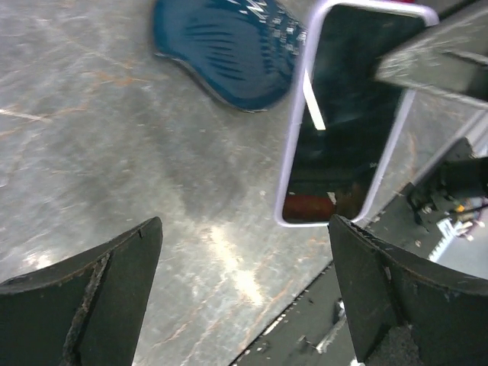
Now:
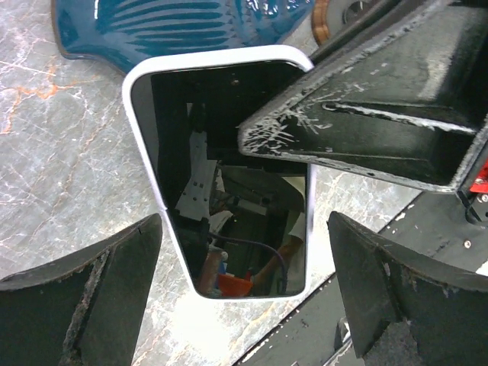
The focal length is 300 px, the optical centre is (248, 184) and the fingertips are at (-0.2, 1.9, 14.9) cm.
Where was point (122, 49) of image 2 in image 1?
[192, 57]
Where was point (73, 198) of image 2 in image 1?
[135, 176]
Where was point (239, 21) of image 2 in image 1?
[277, 55]
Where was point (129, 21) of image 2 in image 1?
[199, 38]
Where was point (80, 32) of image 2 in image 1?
[168, 37]
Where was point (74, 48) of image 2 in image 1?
[163, 48]
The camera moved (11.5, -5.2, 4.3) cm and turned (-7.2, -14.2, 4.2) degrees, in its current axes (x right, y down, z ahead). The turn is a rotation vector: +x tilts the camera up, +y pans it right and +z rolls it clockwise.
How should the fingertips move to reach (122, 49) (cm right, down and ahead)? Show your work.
Match in image 1: (192, 57)
Lens distortion: small
Corrected for the turn = (192, 57) rotated by (7.2, 14.2, -4.2) degrees = (255, 15)
Disparity in x = 255 - 122 = 133 px
Pixels from centre = 255 - 248 = 7 px
Depth = (focal length * move right - pixels from centre * move ahead) / disparity = (300 * 11.5 - 7 * 4.3) / 133 = (3450 - 30.1) / 133 = 3419.9 / 133 = 25.7 cm
Right of the camera ≈ -10.9 cm
Down from the camera ≈ -11.7 cm
Offset = (right, down, depth) - fingertips = (-10.9, -11.7, 25.7) - (-0.2, 1.9, 14.9) = (-10.7, -13.6, 10.8) cm
Between the fingers? no
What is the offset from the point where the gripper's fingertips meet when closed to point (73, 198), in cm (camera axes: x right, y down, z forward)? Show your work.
Match in image 1: (135, 176)
Lens distortion: small
Corrected for the turn = (135, 176) rotated by (7.2, 14.2, -4.2) degrees = (212, 145)
Disparity in x = 212 - 73 = 139 px
Pixels from centre = 212 - 248 = -36 px
Depth = (focal length * move right - pixels from centre * move ahead) / disparity = (300 * 11.5 - (-36) * 4.3) / 139 = (3450 - (-154.8)) / 139 = 3604.8 / 139 = 25.9 cm
Right of the camera ≈ -15.3 cm
Down from the camera ≈ 1.3 cm
Offset = (right, down, depth) - fingertips = (-15.3, 1.3, 25.9) - (-0.2, 1.9, 14.9) = (-15.1, -0.6, 11.0) cm
Between the fingers? no
